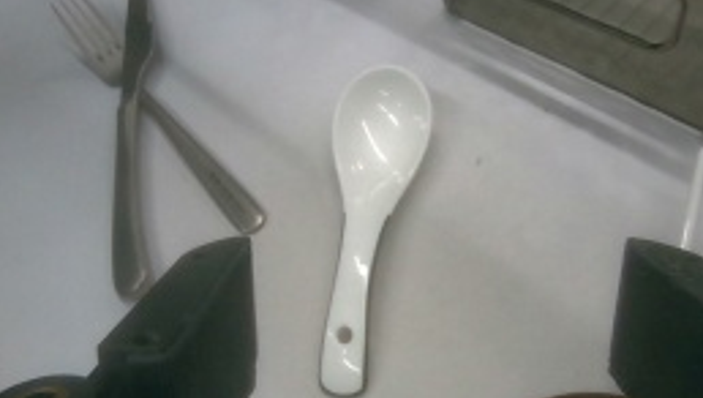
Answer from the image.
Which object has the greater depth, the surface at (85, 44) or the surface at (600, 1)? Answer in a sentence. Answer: That's the surface at (85, 44).
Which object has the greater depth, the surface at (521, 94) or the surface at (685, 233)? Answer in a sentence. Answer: That's the surface at (521, 94).
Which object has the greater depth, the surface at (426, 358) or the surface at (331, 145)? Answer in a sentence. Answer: That's the surface at (331, 145).
